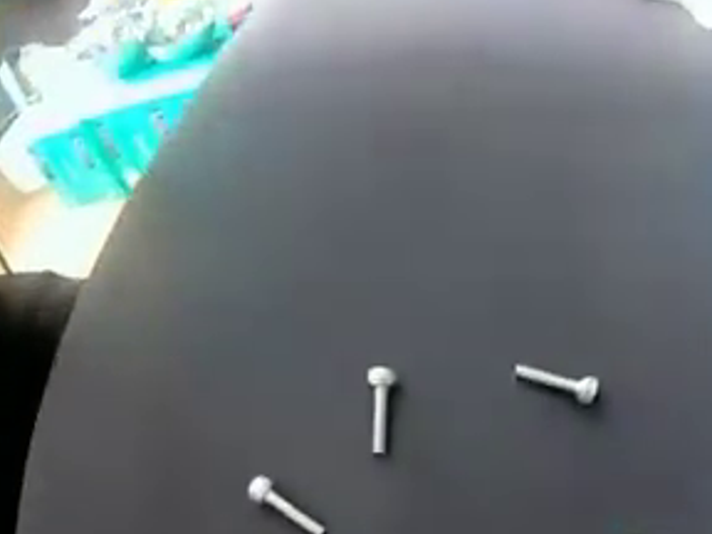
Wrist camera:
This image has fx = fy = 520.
If you measured straight from the surface at (530, 498) to the surface at (703, 488) with a ruler, what would you get? A rough figure will do.
5 centimeters.
What's the depth of the surface at (530, 498) in this frame? A rough figure will do.
13 centimeters.
Does the camera see the surface at (297, 176) at a greater distance than the surface at (621, 503)? True or false?
True.
Estimate the distance from the camera to the surface at (179, 8). A rough figure will do.
134 centimeters.
how far away is the surface at (179, 409) from the camera in this shot
A rough figure will do.
17 centimeters.
What is the direct line distance between the surface at (297, 176) and the surface at (179, 409)? A rough figure will do.
11 centimeters.
How far away does the surface at (703, 488) sit from the point where this was shot? A rough figure will do.
11 centimeters.
What's the range from the camera to the surface at (463, 77)? A rough figure will do.
24 centimeters.
